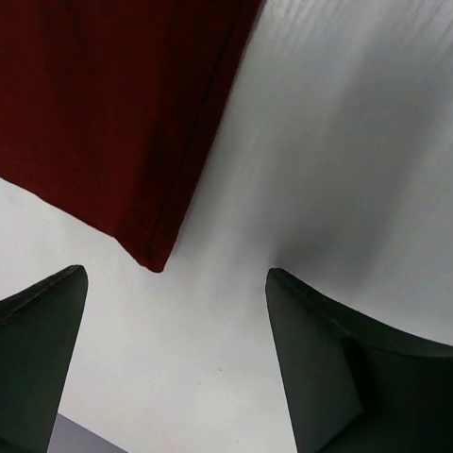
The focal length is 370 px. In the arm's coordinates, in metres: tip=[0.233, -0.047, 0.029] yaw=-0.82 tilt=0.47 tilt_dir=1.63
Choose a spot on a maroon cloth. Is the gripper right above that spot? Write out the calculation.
Maroon cloth: at (90, 101)
Going straight down, the gripper lands at: (192, 249)
Gap right in the picture ~ -0.036 m
Gap up in the picture ~ 0.062 m
Picture right, in the arm's axes = (cos(yaw), sin(yaw)) = (cos(-0.82), sin(-0.82)) = (0.682, -0.731)
Picture up, in the arm's axes = (-sin(yaw), cos(yaw)) = (0.731, 0.682)
Move = gap right * picture right + gap up * picture up = -0.036 * (0.682, -0.731) + 0.062 * (0.731, 0.682) = (0.021, 0.069) m
New position = tip + move = (0.233, -0.047) + (0.021, 0.069) = (0.254, 0.022) m
Length of the move = sqrt(0.021**2 + 0.069**2) = 0.072 m
Lined up (within 0.02 m)? 0.072 >= 0.02, so no
